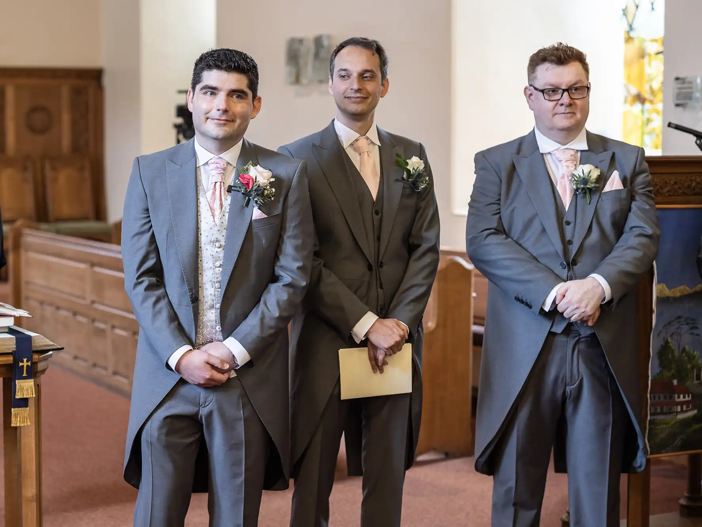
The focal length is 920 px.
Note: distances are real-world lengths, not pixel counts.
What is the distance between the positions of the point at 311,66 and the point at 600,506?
21.4ft

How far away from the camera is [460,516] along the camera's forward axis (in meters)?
3.96

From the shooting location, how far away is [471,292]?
16.2ft

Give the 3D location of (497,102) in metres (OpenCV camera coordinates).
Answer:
(1.22, -1.35, 7.68)

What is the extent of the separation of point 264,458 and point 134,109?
9.61 m

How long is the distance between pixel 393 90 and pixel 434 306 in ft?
11.4

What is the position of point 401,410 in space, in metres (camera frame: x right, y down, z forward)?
(0.15, 0.45, 2.81)

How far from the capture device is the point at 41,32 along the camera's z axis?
40.5ft

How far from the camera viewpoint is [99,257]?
646 centimetres

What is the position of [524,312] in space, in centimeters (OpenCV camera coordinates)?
(54, 15, 287)

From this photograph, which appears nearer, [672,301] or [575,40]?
[672,301]

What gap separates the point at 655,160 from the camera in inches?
124

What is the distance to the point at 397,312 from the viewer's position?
279cm

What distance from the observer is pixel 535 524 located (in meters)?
2.92

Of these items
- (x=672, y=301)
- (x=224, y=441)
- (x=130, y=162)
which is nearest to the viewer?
(x=224, y=441)

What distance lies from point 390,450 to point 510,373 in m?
0.45

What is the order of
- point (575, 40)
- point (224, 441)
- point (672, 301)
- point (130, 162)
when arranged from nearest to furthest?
1. point (224, 441)
2. point (672, 301)
3. point (575, 40)
4. point (130, 162)

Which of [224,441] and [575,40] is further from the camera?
[575,40]

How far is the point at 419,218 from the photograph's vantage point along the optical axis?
2915 mm

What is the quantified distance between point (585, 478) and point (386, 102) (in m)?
5.55

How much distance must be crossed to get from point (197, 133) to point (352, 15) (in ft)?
19.2

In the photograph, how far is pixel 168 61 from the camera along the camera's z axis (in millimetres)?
11290
